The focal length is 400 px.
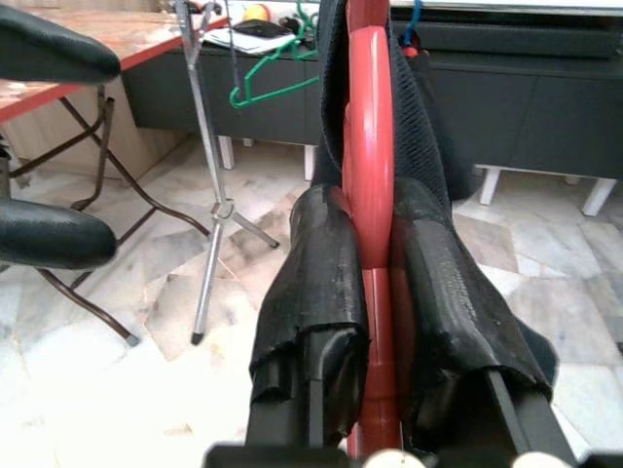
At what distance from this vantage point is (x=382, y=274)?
7.8cm

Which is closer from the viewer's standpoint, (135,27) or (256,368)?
(256,368)

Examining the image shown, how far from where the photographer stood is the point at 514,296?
1.192 metres

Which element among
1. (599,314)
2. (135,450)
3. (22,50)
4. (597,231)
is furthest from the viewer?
(597,231)

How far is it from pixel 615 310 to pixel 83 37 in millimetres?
1425

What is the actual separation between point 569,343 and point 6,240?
1.263m

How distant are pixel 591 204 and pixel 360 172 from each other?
5.662 feet

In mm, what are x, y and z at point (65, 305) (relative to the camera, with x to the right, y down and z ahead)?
(-739, 233, 1181)

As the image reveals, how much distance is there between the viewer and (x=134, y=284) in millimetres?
1249

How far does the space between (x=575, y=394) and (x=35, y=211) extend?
116.6 centimetres

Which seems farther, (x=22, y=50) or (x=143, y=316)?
(x=143, y=316)

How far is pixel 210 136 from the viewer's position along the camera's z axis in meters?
0.965

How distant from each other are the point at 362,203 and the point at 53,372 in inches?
47.24

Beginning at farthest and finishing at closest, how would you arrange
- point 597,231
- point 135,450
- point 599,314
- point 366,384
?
point 597,231, point 599,314, point 135,450, point 366,384

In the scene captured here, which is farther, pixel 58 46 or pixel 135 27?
pixel 135 27

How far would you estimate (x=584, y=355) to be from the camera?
1.028 metres

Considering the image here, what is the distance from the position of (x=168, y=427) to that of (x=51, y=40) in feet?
3.062

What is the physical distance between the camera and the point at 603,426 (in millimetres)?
883

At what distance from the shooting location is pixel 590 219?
1.490 meters

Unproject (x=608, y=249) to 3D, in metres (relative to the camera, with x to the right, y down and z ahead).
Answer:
(1.028, 0.073, 1.357)

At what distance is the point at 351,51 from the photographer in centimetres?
8.6

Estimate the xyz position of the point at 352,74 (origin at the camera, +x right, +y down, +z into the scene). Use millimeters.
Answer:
(9, -33, 85)

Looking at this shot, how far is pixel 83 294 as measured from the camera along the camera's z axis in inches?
47.76
